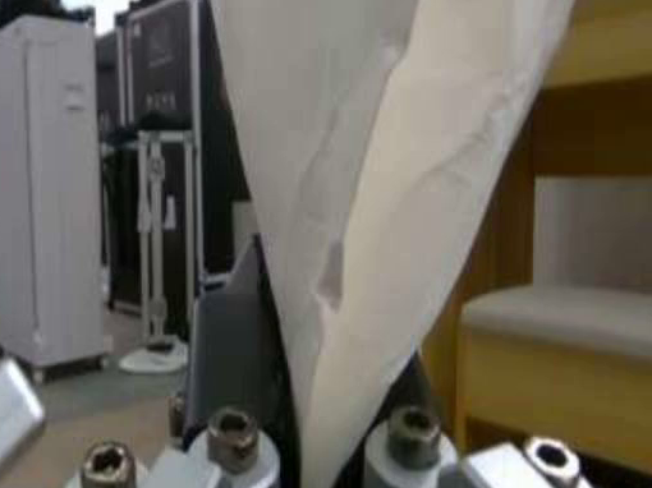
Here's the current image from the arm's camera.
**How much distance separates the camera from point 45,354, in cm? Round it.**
Close to 204 cm.

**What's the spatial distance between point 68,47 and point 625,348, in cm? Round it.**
Roughly 188 cm.

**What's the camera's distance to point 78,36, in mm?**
2143 mm from the camera.

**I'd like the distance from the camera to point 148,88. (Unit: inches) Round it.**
Estimated at 126 in.

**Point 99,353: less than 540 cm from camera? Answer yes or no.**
Yes

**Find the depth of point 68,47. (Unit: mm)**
Depth: 2112 mm.

